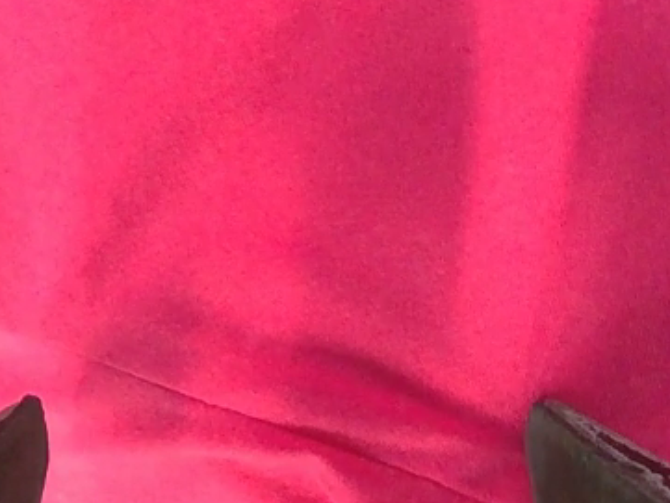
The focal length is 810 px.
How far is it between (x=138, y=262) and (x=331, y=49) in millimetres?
49

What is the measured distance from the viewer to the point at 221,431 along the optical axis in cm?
14.9

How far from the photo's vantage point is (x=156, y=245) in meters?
0.139

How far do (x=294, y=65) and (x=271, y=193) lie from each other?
2.1 centimetres

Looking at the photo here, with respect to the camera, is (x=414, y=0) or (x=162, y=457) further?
(x=162, y=457)

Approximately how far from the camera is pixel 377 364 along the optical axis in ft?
0.472

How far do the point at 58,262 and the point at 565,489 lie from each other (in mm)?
94

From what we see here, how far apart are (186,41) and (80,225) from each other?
3.7cm

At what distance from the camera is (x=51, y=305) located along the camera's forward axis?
14.3cm

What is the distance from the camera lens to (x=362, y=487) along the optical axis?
0.492 feet

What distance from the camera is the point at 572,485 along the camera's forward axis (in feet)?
0.406

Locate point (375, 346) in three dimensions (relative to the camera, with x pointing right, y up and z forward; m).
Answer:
(0.007, -0.017, 0.142)

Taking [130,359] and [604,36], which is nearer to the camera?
[604,36]

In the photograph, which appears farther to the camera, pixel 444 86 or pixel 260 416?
pixel 260 416

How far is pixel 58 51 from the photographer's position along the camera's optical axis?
13.2cm

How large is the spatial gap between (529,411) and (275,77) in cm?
7.4

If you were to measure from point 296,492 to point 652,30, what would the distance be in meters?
0.102

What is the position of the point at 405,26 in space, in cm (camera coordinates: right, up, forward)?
(1.1, 3.4, 12.5)

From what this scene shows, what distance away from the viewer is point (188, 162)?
13.5 cm

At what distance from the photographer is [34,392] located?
6.02 inches

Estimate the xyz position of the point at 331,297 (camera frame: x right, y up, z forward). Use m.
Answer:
(-0.001, -0.008, 0.140)
